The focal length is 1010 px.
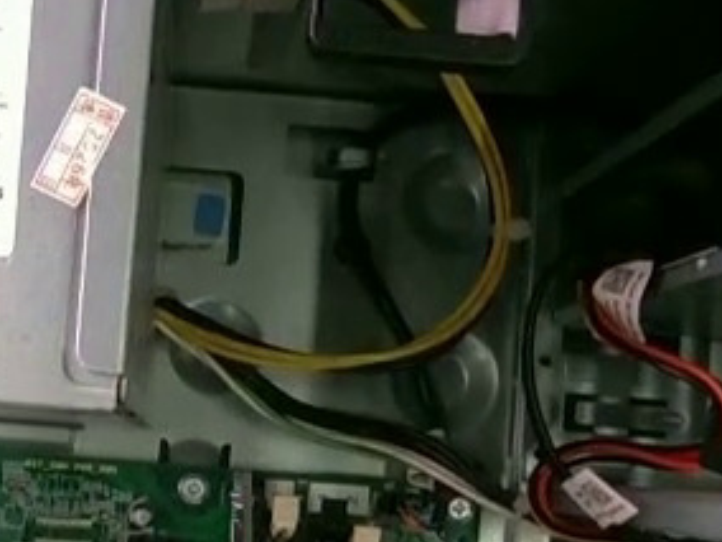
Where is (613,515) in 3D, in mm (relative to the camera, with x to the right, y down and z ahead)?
(51, 50, 212)

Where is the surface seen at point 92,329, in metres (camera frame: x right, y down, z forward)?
(-0.035, 0.008, 0.130)

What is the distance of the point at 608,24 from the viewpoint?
0.744ft

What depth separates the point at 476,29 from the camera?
153mm

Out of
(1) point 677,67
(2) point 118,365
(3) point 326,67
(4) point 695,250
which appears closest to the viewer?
(2) point 118,365

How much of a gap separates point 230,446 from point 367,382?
43mm

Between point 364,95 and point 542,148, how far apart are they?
0.052 m

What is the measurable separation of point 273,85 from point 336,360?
8.9 centimetres

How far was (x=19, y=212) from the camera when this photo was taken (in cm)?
13.1

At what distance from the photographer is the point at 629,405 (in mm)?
297

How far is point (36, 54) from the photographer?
5.32 inches

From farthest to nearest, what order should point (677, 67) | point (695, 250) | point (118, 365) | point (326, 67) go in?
point (326, 67) → point (677, 67) → point (695, 250) → point (118, 365)

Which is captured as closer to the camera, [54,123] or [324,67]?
[54,123]

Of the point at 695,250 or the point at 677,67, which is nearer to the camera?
the point at 695,250

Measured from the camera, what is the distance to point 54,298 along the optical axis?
0.427 ft

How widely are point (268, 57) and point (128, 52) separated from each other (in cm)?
13.6

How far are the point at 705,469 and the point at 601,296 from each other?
44mm

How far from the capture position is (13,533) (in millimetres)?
256

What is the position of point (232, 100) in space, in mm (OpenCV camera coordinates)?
(-38, -49, 298)

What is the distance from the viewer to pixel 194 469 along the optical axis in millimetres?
268

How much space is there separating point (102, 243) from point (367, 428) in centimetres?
15.6

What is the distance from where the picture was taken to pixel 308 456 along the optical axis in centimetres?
28.0
